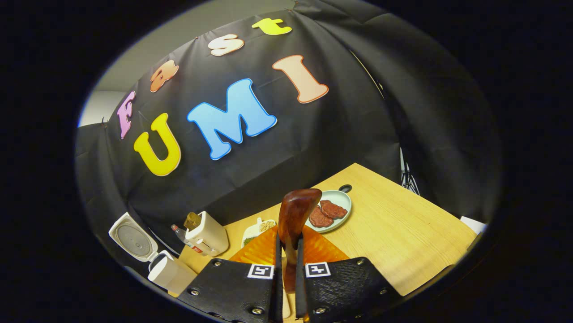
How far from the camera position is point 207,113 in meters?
0.564

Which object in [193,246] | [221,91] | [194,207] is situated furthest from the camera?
[194,207]

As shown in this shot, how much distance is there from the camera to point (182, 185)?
23.92 inches

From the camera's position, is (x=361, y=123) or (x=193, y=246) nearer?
(x=193, y=246)

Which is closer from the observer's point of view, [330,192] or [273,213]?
[330,192]

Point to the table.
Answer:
[403, 224]

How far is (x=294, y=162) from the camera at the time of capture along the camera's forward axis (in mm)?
628

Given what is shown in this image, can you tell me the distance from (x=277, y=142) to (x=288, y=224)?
54.0cm

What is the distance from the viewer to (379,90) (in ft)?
1.760

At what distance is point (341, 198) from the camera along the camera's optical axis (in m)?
0.437

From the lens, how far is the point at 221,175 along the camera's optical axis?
628mm

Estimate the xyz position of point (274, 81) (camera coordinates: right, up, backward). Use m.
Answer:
(-0.059, 0.419, -0.551)

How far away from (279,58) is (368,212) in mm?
798

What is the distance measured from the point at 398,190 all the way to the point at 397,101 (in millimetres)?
487

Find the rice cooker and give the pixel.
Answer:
(152, 255)

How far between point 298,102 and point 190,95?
55.0 centimetres

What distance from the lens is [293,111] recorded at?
58.4 centimetres

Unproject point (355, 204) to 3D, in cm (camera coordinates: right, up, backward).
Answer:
(21.0, -14.3, -39.9)

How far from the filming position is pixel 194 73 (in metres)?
0.503
